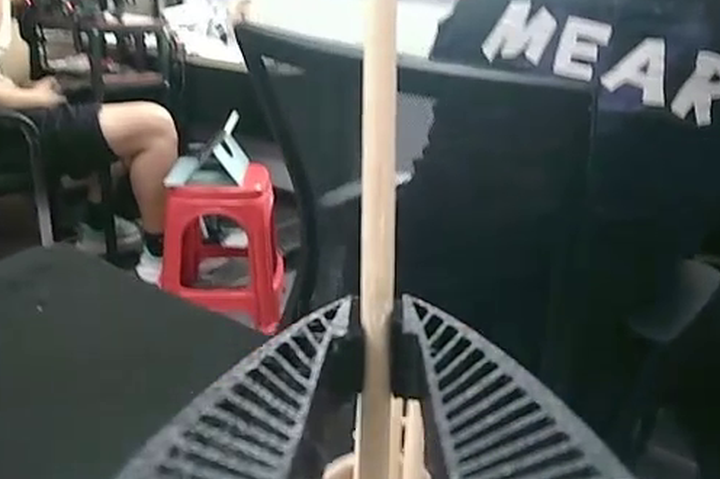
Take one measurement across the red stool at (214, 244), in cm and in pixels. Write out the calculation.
Actual size: about 26.0 cm
Edges: (164, 240), (275, 249)
Apparent size = sqrt((275 - 164)^2 + (249 - 240)^2) = 111 px
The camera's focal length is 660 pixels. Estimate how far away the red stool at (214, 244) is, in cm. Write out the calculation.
Distance = focal length * actual size / apparent size = 660 * 26.0 / 111 = 154.6 cm
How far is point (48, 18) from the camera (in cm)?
177.9
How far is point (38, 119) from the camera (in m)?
1.508
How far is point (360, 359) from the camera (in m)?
0.126
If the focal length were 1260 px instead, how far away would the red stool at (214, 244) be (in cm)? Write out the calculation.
Distance = focal length * actual size / apparent size = 1260 * 26.0 / 111 = 295.1 cm
